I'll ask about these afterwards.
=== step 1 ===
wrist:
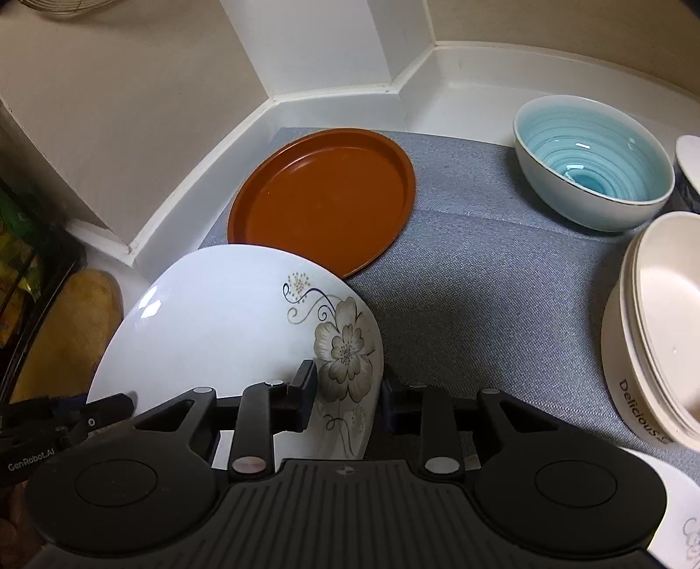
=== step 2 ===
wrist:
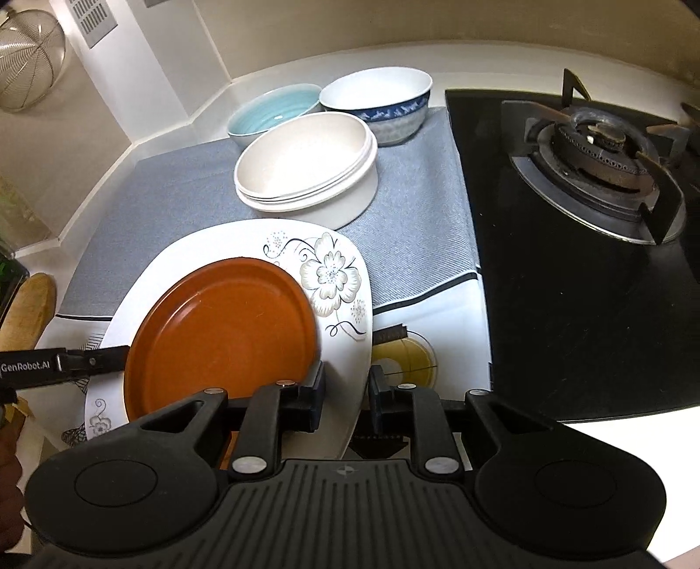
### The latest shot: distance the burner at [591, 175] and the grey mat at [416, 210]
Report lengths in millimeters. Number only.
167

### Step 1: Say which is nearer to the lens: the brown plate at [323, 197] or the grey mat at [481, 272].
grey mat

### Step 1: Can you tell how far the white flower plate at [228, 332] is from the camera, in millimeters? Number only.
189

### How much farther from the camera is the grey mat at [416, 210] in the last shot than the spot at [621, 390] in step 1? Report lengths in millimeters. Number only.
139

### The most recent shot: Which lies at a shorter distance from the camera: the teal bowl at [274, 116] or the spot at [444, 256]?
spot at [444, 256]

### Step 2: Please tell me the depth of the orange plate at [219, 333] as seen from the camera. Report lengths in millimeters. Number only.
190

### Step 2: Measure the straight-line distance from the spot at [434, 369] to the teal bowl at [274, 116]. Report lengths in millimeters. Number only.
365

